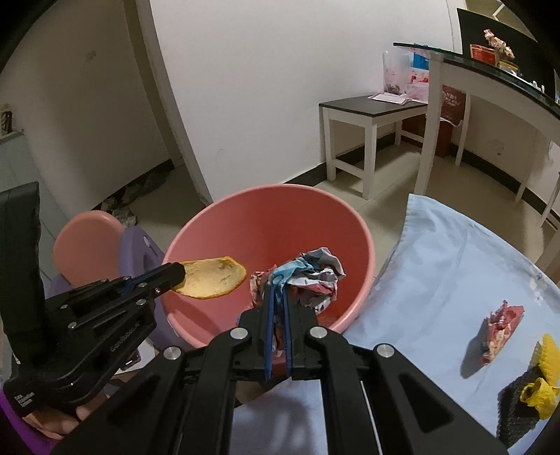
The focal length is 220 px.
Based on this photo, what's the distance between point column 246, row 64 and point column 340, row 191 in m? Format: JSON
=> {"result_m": 0.776}
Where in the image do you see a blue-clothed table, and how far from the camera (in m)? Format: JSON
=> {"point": [455, 266], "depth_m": 0.181}
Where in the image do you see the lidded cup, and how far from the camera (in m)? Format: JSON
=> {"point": null, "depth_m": null}
